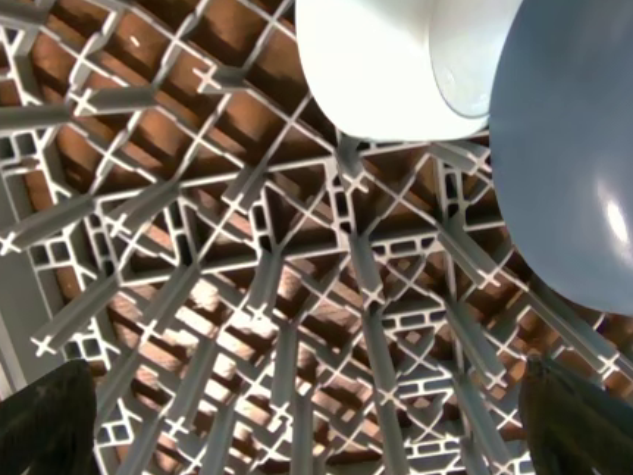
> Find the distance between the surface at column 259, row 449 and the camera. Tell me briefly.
Close to 0.348 m.
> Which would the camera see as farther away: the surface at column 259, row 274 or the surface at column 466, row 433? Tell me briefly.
I think the surface at column 466, row 433.
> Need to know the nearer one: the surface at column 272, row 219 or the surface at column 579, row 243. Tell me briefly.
The surface at column 579, row 243 is closest.
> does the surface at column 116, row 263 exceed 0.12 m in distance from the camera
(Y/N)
Y
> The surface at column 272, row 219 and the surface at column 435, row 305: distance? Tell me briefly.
Approximately 0.116 m.
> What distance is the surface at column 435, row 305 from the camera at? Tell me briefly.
The surface at column 435, row 305 sits about 0.303 m away.
